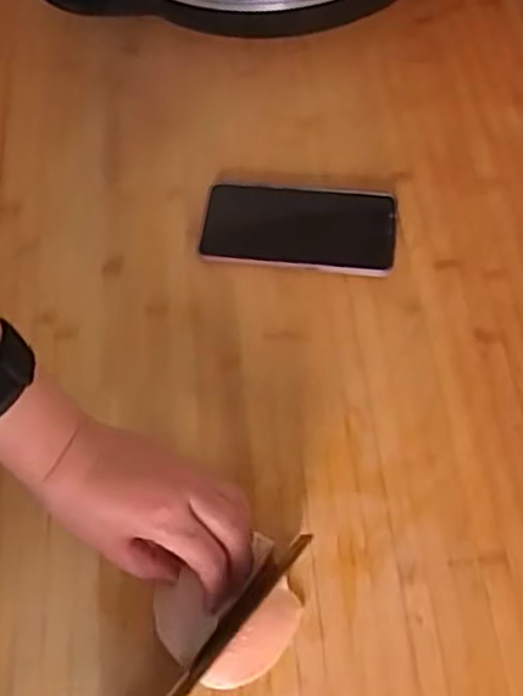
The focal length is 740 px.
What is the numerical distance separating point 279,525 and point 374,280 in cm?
20.1

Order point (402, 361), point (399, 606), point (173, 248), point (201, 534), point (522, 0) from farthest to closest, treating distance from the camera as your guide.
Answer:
1. point (522, 0)
2. point (173, 248)
3. point (402, 361)
4. point (399, 606)
5. point (201, 534)

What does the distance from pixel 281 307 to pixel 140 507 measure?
0.677 feet

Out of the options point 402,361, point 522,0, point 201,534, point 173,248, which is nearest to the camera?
point 201,534

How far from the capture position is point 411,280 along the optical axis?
23.65 inches

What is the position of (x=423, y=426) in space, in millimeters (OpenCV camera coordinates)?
(120, 55, 559)

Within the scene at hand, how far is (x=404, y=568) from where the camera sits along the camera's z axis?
53.1 centimetres

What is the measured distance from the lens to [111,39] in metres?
0.727

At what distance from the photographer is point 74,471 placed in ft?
1.519

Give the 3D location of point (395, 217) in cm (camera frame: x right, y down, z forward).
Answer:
(11.5, -11.2, 62.2)

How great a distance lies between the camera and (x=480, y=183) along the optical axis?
630 millimetres

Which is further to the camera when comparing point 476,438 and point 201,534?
point 476,438

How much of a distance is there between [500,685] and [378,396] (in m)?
0.197

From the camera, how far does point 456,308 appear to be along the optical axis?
59.2cm

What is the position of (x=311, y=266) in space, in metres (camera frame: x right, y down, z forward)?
(0.042, -0.069, 0.608)

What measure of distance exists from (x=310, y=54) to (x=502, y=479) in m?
0.416

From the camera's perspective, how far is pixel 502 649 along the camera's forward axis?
0.509m

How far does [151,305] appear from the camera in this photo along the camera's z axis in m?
0.629

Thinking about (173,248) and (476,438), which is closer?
(476,438)

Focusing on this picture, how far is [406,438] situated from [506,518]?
86 mm

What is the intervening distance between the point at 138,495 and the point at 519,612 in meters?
0.263

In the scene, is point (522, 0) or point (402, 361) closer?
point (402, 361)

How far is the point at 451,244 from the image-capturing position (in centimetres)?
61.2
